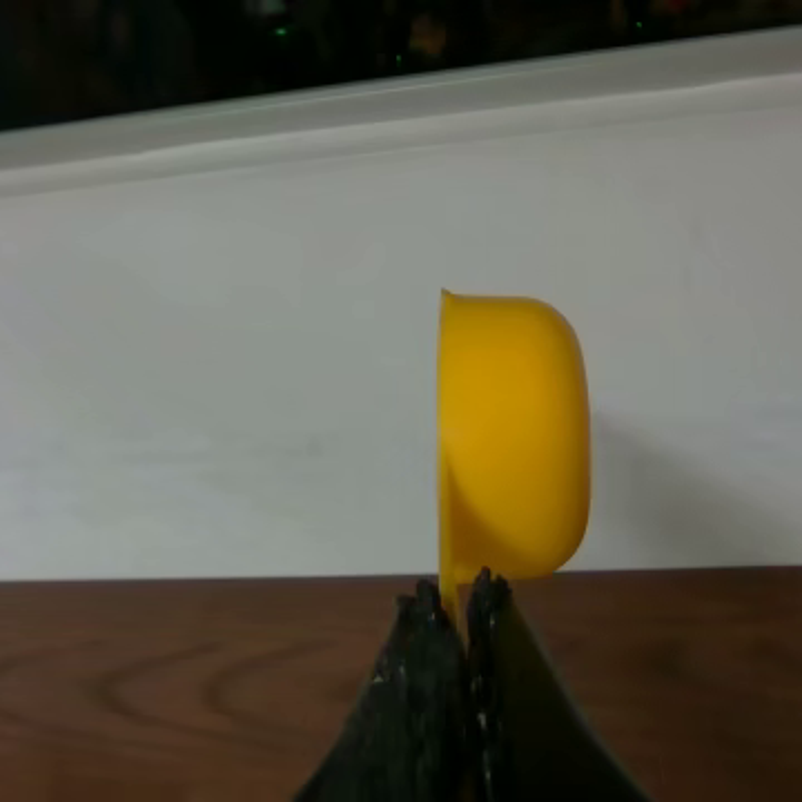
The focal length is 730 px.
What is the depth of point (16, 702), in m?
0.555
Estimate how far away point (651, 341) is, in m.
0.460
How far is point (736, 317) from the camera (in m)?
0.446
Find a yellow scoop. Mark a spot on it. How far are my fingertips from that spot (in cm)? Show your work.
Where the fingertips would meet: pixel (437, 662), depth ≈ 9.5 cm
Yellow scoop: pixel (513, 404), depth ≈ 10.2 cm
Ahead = object depth - fingertip depth = 10.2 - 9.5 = 0.7 cm
Right of the fingertips ≈ 1.1 cm
Down from the fingertips ≈ -3.4 cm
Total distance = √(ahead² + right² + down²) = √(0.7² + 1.1² + (-3.4)²) = 3.6 cm
